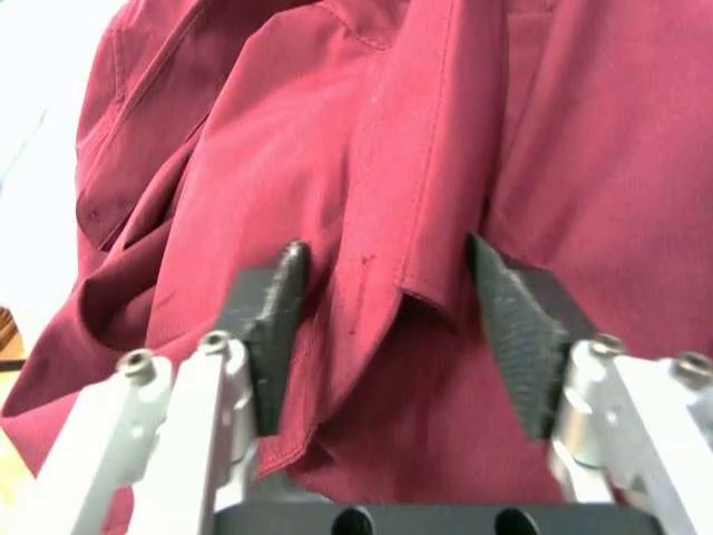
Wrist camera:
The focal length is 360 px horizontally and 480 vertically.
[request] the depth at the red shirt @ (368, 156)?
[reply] about 140 mm
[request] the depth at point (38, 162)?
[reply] about 438 mm
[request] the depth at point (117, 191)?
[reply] about 234 mm
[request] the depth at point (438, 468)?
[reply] about 134 mm
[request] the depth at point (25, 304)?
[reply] about 337 mm
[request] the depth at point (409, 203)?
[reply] about 124 mm
